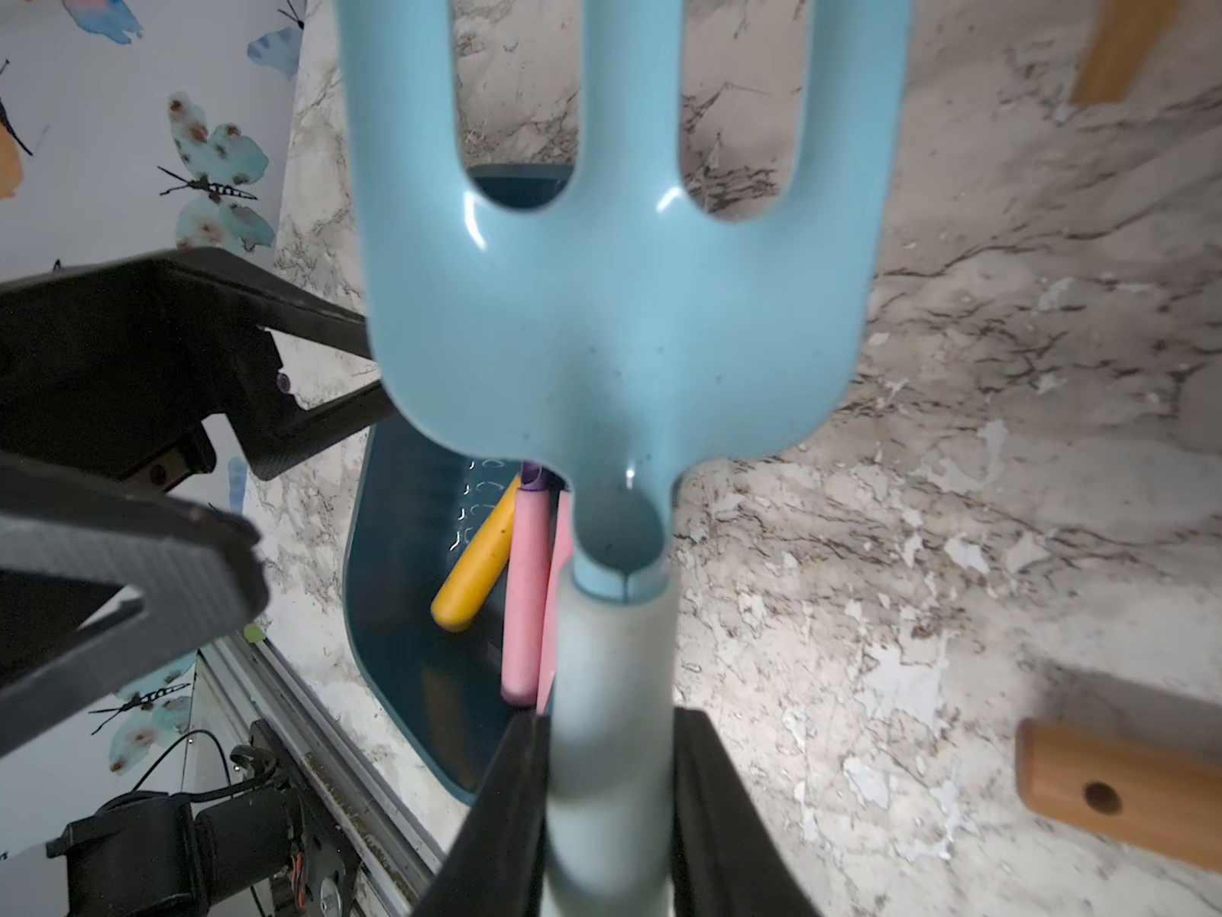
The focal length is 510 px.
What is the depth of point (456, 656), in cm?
29.4
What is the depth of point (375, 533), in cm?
29.0
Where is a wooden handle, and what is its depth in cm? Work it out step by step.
Position in the image: (1154, 804)
Edges: (1161, 853), (1188, 756)
Size in pixels = sqrt((1188 - 1161)^2 + (853 - 756)^2) = 101 px
Real size ≈ 2.3 cm
Depth = focal length * real size / size in pixels = 510 * 2.3 / 101 = 11.6 cm
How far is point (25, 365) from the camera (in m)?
0.102
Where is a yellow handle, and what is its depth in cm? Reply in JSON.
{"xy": [472, 578], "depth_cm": 28.8}
